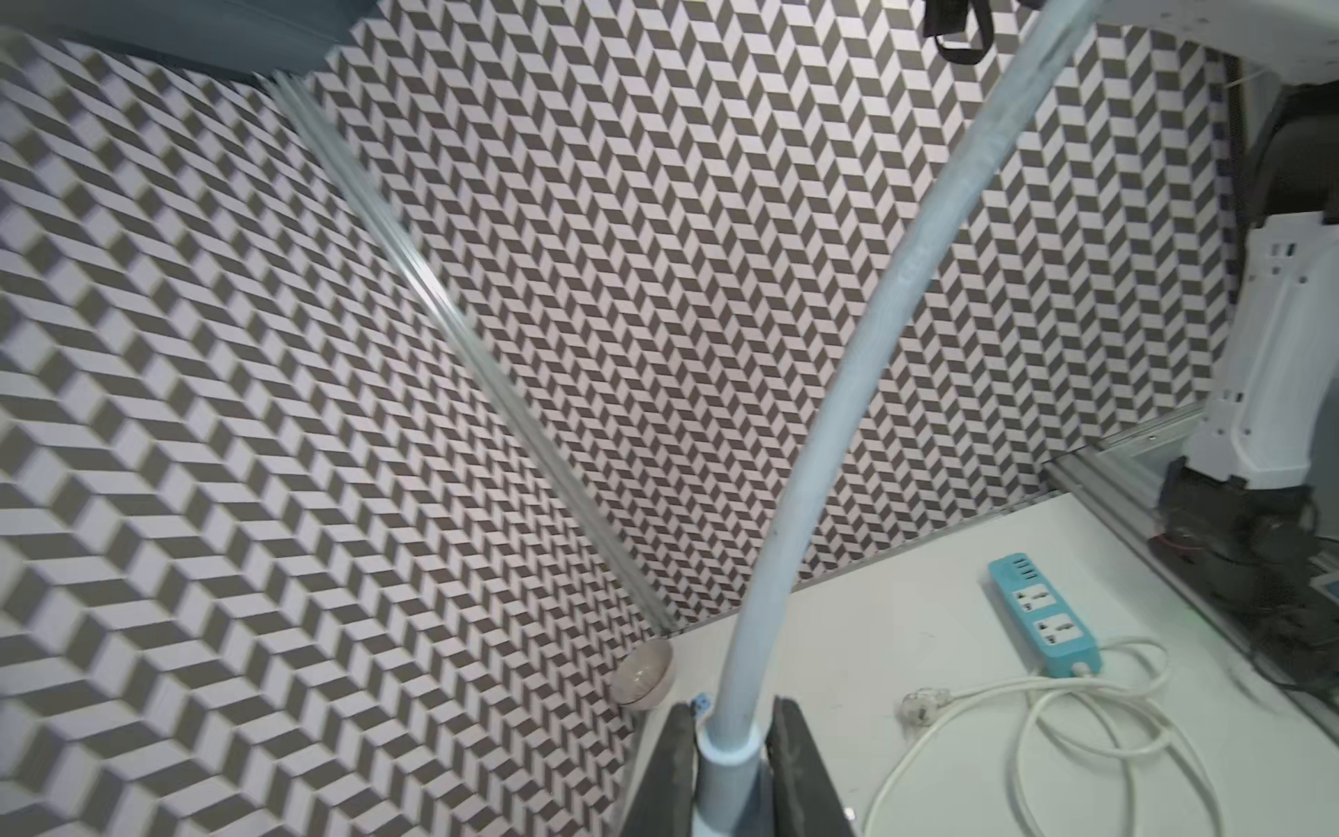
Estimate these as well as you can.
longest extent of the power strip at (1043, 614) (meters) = 0.14
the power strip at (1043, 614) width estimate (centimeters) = 6
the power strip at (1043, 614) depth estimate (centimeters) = 50
